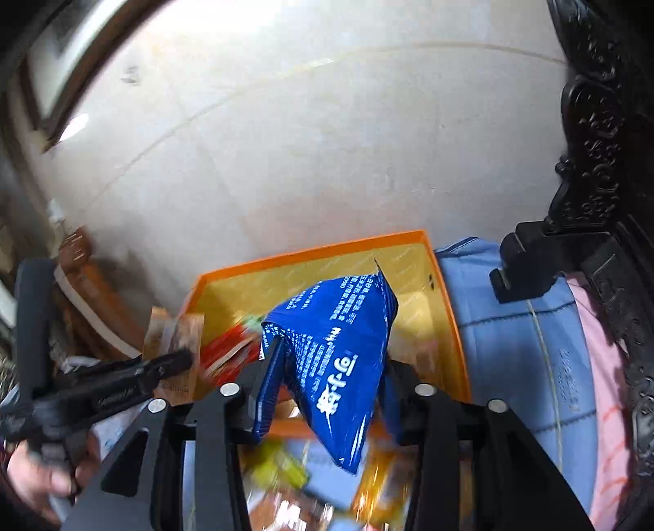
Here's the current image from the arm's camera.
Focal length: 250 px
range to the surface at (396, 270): 33.9 centimeters
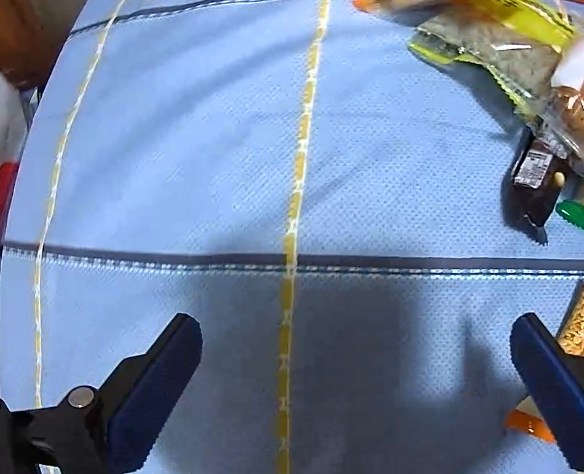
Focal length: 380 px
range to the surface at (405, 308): 16.1 centimeters
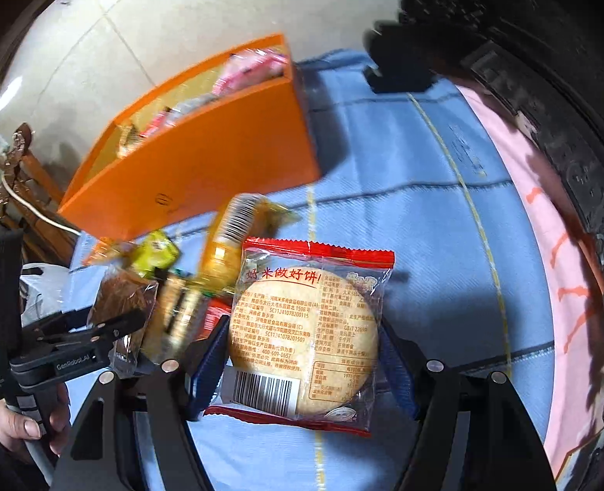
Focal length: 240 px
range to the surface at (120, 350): 18.0 centimeters
